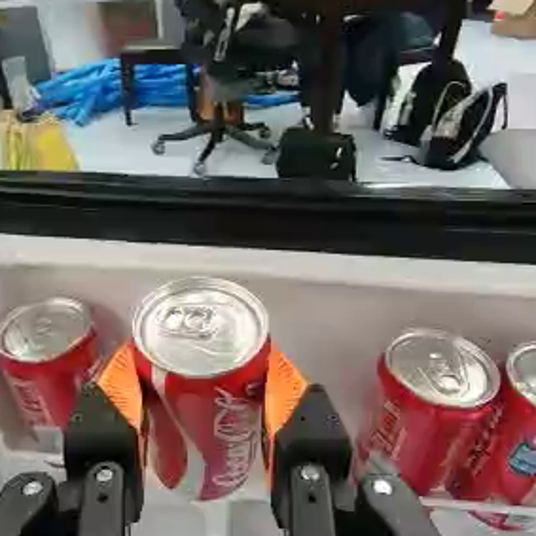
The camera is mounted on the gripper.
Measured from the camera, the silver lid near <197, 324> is 18 centimeters away.
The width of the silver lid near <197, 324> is 5 centimeters.
